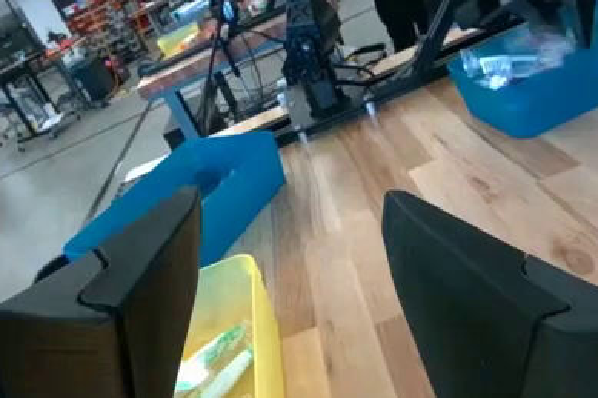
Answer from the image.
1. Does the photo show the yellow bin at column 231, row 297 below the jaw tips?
Yes.
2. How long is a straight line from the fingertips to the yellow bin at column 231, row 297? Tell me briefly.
14.0 inches.
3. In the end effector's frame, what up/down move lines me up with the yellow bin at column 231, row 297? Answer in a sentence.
It's 9.1 inches down in the gripper's frame.
